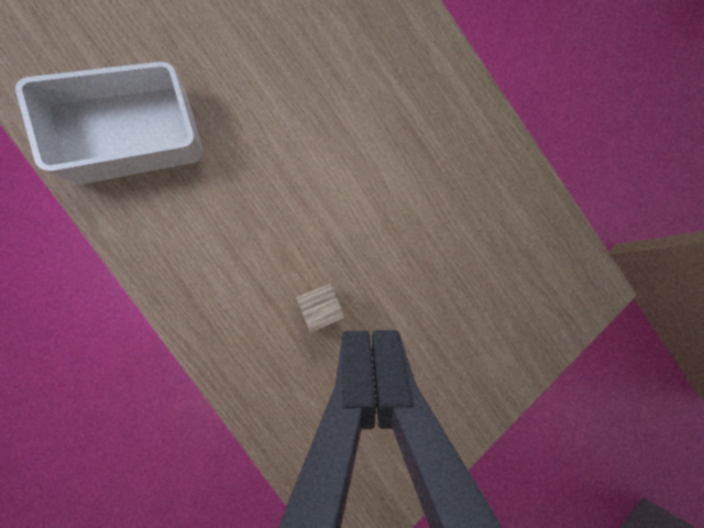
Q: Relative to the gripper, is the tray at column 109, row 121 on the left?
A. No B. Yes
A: B
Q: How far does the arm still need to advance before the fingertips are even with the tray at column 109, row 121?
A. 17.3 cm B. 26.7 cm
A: B
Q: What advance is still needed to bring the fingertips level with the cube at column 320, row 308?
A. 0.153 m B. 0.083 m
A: A
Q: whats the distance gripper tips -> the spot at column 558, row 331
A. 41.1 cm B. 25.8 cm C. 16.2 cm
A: A
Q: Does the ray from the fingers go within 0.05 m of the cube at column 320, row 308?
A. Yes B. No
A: B
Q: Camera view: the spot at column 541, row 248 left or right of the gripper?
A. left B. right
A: B
